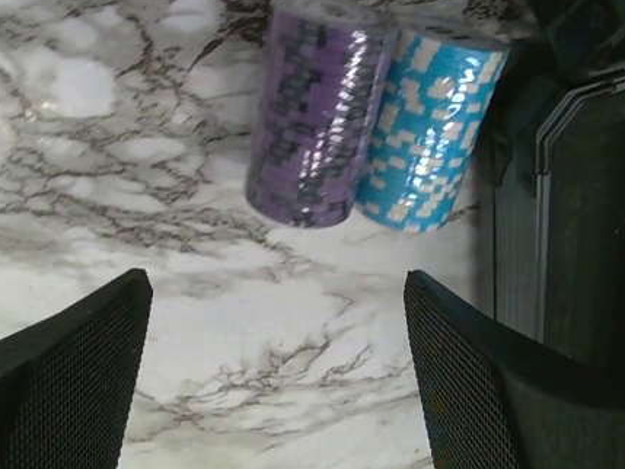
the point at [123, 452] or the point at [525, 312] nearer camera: the point at [525, 312]
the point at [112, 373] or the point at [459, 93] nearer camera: the point at [112, 373]
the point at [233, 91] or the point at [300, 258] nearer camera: the point at [233, 91]
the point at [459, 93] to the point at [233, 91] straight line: 0.077 m
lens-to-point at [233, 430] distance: 0.310 m
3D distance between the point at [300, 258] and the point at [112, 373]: 0.136 m
